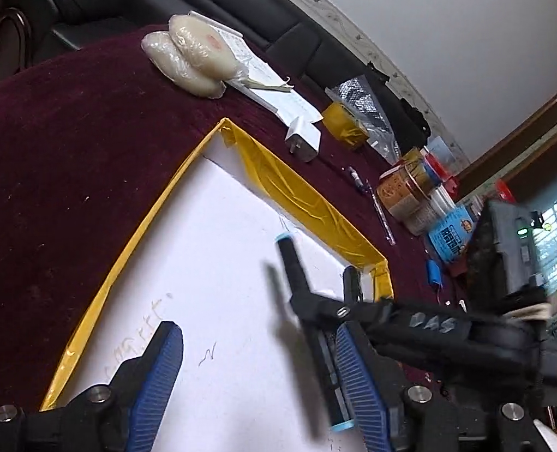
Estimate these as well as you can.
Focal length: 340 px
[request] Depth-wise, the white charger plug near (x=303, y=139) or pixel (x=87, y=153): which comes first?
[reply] Pixel (x=87, y=153).
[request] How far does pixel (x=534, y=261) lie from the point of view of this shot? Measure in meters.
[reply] About 0.139 m.
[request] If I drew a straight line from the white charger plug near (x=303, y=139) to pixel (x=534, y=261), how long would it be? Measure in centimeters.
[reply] About 34.1 cm.
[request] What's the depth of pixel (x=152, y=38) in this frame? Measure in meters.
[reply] About 0.309 m.
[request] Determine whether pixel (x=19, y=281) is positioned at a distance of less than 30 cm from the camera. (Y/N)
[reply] Y.
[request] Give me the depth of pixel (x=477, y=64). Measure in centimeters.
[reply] About 151.1 cm.
